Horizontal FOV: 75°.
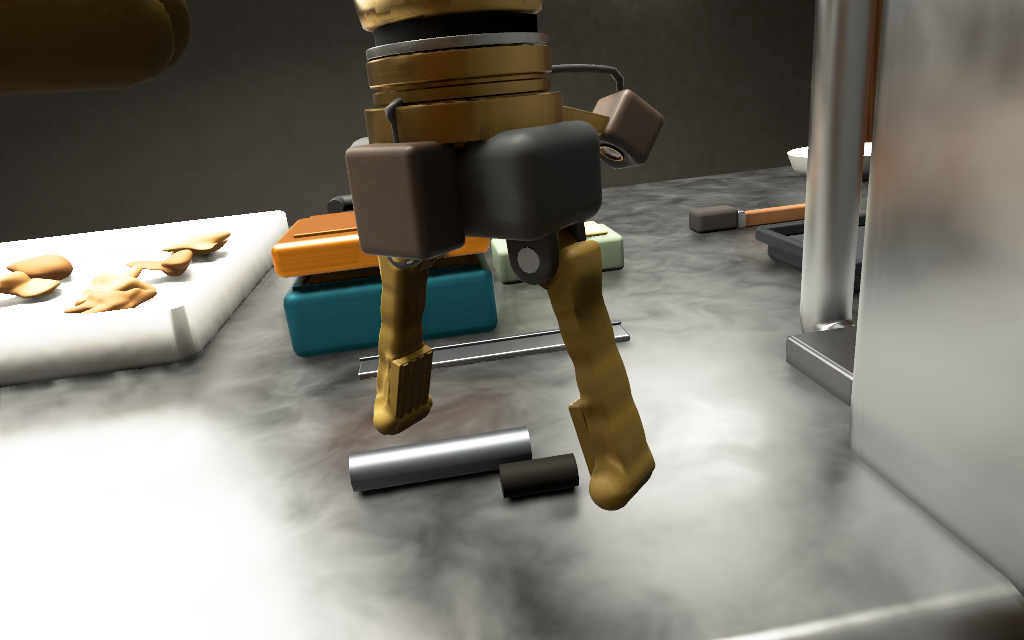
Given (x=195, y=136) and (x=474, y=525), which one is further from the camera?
(x=195, y=136)

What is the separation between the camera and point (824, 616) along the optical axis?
0.258 m

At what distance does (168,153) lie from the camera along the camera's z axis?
3.377 m

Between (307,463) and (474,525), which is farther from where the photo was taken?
(307,463)

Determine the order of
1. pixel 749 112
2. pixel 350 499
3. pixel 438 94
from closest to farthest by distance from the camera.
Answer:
pixel 438 94
pixel 350 499
pixel 749 112

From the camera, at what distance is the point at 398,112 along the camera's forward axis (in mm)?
209

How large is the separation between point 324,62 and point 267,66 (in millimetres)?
279

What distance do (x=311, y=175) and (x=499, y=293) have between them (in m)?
3.083

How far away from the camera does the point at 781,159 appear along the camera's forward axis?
151.58 inches

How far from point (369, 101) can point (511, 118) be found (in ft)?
11.408

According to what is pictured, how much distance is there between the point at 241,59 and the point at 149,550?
346.8 cm

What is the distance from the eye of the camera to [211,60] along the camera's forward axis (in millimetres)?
3272

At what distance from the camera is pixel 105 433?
0.473 m

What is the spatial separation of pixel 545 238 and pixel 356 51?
11.468 ft

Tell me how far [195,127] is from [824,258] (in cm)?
353.2

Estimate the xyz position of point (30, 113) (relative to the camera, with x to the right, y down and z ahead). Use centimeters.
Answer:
(-234.4, -100.5, 323.3)

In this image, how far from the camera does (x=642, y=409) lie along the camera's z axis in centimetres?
43.0

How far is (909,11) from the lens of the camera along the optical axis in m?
0.277

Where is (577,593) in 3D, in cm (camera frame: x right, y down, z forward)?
(2.8, 11.6, 28.2)

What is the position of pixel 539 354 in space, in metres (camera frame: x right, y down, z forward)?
(0.022, 0.028, 0.534)

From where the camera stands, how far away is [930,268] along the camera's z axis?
0.285 metres

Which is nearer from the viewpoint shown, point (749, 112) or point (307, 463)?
point (307, 463)

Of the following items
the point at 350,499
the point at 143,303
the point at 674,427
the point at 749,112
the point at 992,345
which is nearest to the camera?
the point at 992,345
